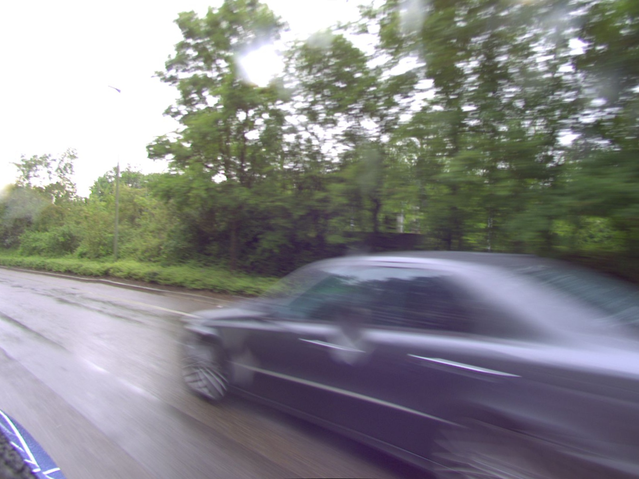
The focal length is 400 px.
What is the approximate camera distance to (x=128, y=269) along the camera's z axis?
15.0 metres

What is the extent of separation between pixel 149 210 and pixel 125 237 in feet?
6.91

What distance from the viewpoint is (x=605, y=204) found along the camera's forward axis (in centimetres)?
498

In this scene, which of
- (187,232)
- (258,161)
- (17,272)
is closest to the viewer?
(258,161)

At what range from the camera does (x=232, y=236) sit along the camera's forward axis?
14.6 m

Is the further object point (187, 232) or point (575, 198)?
point (187, 232)

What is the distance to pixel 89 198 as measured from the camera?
105ft

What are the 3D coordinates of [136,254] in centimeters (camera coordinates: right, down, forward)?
(-812, 65, 1809)

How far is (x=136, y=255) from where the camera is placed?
18071mm

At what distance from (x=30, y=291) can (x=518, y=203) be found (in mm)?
14795

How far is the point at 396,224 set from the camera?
1155cm

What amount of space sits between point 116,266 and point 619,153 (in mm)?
15993

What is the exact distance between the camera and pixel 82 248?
21.5 m

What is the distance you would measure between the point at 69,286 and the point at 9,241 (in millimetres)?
22310

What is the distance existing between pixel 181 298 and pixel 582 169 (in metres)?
9.41

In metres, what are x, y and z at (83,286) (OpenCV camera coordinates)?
(-8.69, 1.67, 15.08)

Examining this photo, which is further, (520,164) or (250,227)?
(250,227)

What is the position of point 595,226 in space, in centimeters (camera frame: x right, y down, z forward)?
(465, -21, 652)

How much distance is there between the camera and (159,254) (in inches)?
633

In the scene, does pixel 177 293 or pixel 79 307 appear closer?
pixel 79 307

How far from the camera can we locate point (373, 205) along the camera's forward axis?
11.0 m

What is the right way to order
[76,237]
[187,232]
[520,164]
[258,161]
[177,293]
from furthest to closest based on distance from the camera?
1. [76,237]
2. [187,232]
3. [258,161]
4. [177,293]
5. [520,164]

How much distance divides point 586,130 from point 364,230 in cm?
567
